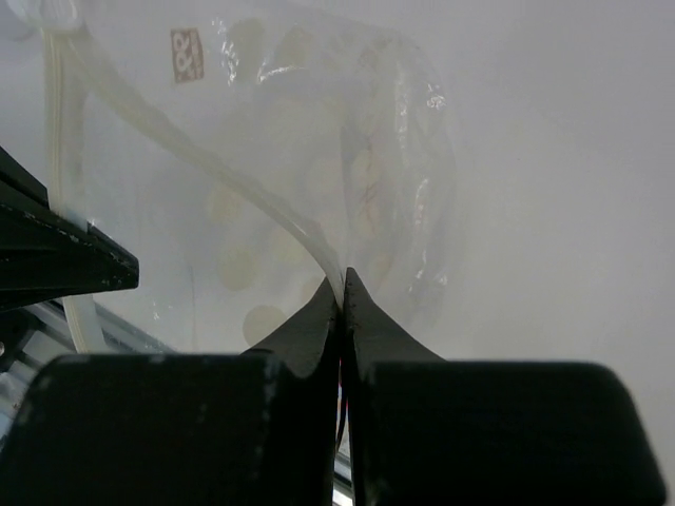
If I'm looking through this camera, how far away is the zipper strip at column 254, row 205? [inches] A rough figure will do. 15 in, roughly.
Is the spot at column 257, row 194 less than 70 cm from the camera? Yep
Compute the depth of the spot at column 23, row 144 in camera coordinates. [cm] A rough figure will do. About 41 cm.
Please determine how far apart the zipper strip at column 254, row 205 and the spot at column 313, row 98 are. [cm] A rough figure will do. Roughly 12 cm in a straight line.
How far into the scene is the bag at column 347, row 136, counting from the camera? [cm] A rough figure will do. Around 40 cm.
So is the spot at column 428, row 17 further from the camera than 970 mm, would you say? Nope
